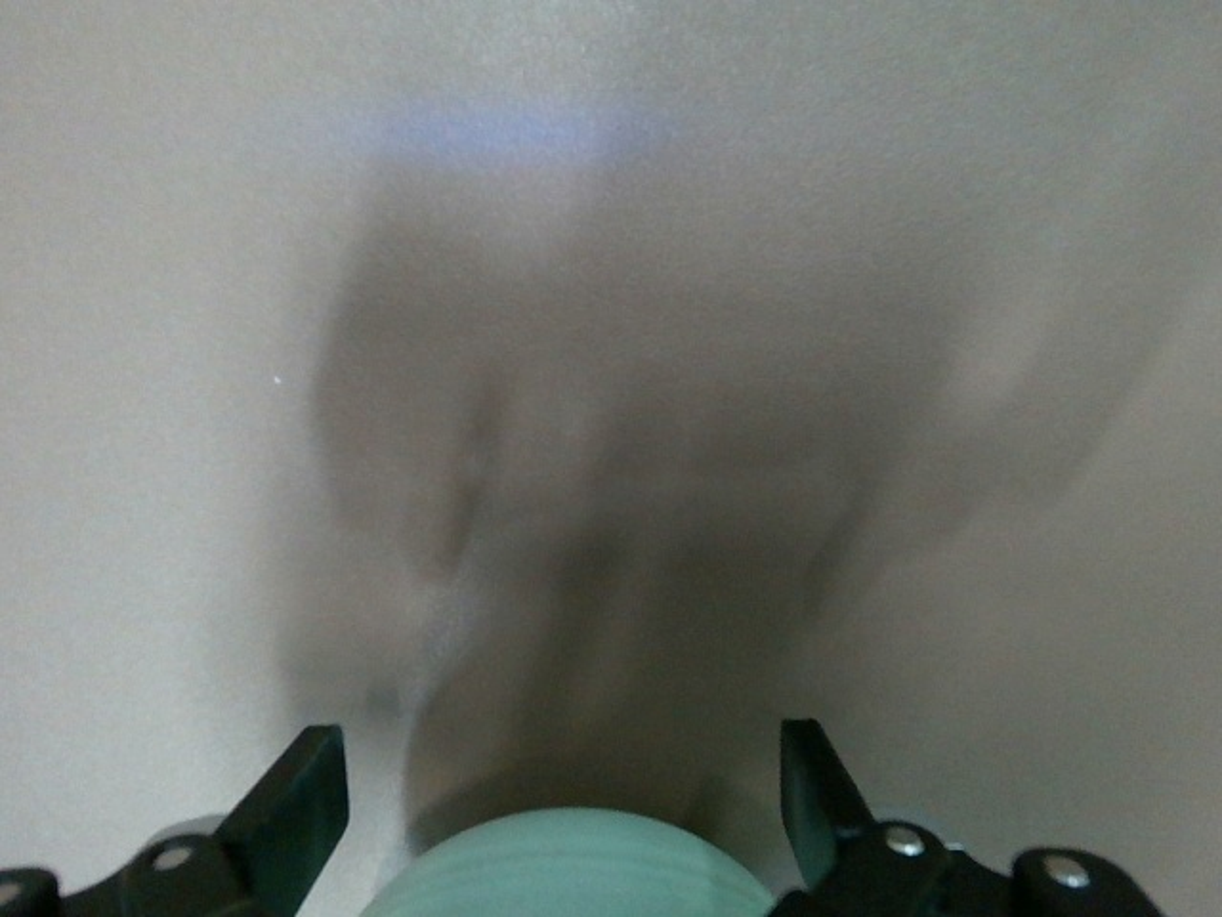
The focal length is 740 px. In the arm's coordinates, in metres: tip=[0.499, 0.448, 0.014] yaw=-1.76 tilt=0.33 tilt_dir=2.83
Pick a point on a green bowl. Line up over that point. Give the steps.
Green bowl: pixel (554, 860)
Going straight down, the gripper lands at: (571, 686)
Offset right in the image ≈ -0.002 m
Offset up in the image ≈ -0.016 m
Image right, in the arm's axes = (cos(yaw), sin(yaw)) = (cos(-1.76), sin(-1.76)) = (-0.188, -0.982)
Image up, in the arm's axes = (-sin(yaw), cos(yaw)) = (0.982, -0.188)
Move = offset right × image right + offset up × image up = -0.002 × (-0.188, -0.982) + (-0.016) × (0.982, -0.188) = (-0.015, 0.005) m
New position = tip + move = (0.499, 0.448) + (-0.015, 0.005) = (0.484, 0.453) m
Distance to move = √((-0.015)² + 0.005²) = 0.016 m
Lined up to begin with (within 0.02 m)? 0.016 < 0.02, so yes
